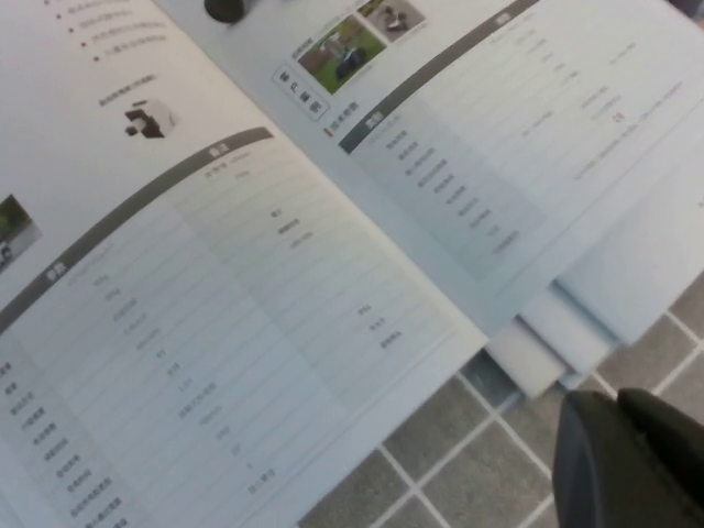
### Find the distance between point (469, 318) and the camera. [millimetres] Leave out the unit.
312

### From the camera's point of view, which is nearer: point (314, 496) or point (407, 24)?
point (314, 496)

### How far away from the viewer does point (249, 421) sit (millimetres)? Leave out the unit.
278

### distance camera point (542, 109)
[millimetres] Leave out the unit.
345

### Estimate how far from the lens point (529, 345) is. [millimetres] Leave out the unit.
306

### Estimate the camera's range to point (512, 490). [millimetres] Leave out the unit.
291

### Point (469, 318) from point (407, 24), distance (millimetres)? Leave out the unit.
166

